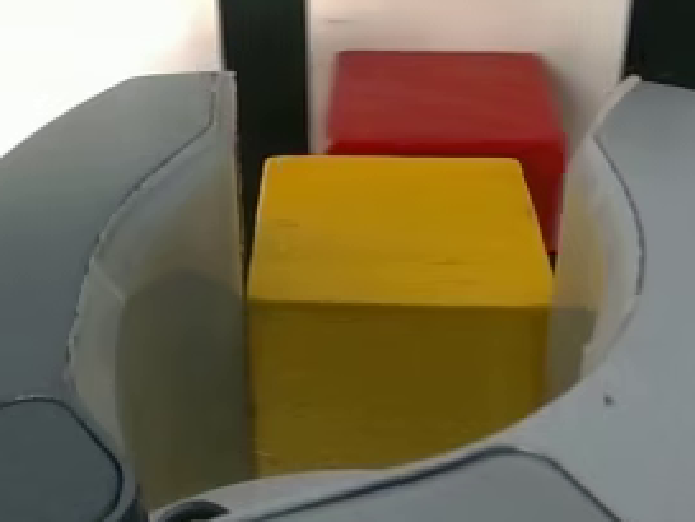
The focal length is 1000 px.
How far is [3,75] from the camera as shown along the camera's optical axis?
20.4 cm

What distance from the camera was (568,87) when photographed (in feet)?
0.67

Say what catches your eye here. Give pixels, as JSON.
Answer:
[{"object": "yellow cube", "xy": [403, 329]}]

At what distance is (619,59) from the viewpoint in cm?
20.0

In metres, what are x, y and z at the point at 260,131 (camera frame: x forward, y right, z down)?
(0.210, -0.019, -0.028)

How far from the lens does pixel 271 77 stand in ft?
0.67

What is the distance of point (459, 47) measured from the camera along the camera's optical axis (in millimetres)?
199

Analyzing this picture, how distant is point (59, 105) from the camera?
0.21 m

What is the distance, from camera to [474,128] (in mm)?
169

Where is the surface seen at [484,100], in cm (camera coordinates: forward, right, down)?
(17.9, 2.4, -2.9)

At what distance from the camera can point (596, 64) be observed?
7.90 inches
